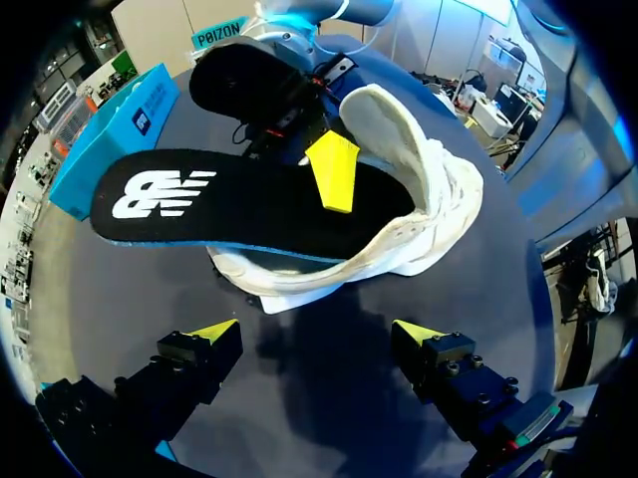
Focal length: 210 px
(1) camera to the spot at [431, 405] distance pls
Reply in plain English.
Solution: Somewhere near 15.5 cm.
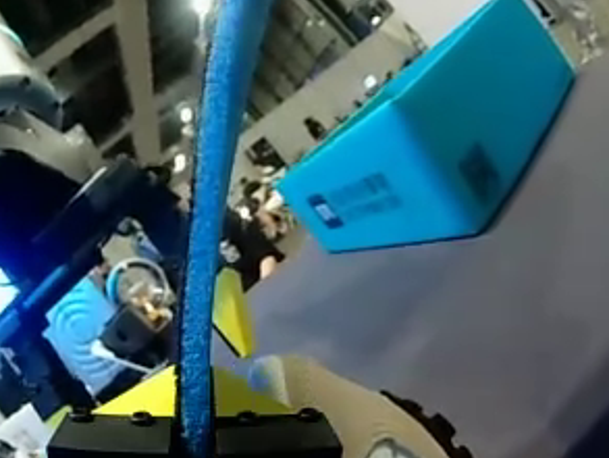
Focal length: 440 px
(2) camera to the spot at [364, 148] distance pls
Reply in plain English.
Solution: Somewhere near 42.6 cm.
